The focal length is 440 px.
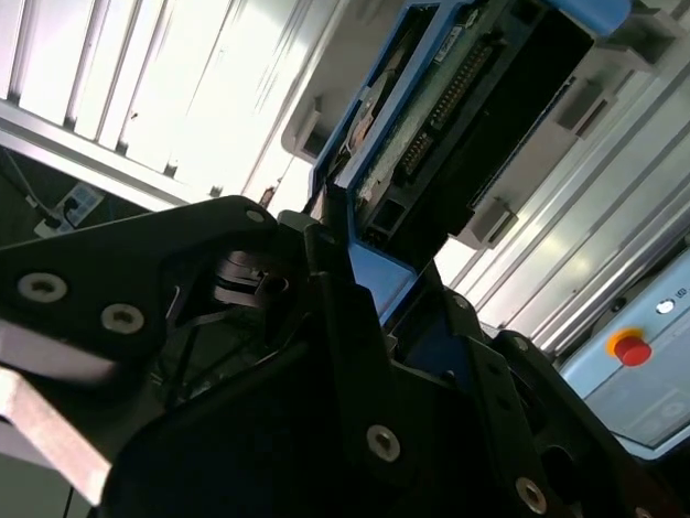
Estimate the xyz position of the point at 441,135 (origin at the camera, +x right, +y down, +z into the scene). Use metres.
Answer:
(0.027, -0.034, 0.120)

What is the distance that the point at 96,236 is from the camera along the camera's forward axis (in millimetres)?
82

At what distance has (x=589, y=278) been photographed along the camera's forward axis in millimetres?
440

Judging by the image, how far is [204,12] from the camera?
11.75 inches

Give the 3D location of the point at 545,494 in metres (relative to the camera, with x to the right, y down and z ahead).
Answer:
(0.034, 0.040, 0.073)

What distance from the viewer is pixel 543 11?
0.338ft

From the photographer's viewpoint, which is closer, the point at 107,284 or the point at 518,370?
the point at 107,284

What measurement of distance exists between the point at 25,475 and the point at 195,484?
117.9 centimetres

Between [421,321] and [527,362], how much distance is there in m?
0.031

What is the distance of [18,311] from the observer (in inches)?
2.45

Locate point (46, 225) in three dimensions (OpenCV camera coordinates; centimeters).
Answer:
(-86.3, -9.7, 124.2)

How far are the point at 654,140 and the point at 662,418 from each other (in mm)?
337

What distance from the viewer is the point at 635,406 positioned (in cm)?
49.0

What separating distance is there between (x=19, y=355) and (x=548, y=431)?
106 mm

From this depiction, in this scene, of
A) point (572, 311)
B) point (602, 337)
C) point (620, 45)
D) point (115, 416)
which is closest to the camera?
point (115, 416)

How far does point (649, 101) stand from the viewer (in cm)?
34.9

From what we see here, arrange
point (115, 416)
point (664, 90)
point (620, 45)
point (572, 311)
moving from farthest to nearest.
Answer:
1. point (572, 311)
2. point (664, 90)
3. point (620, 45)
4. point (115, 416)

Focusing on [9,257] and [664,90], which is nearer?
[9,257]

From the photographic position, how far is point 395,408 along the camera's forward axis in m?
0.074

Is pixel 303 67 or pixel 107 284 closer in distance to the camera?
pixel 107 284

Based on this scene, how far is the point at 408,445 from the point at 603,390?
49.7 centimetres

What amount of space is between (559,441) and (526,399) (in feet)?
0.044

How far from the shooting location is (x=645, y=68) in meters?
0.296
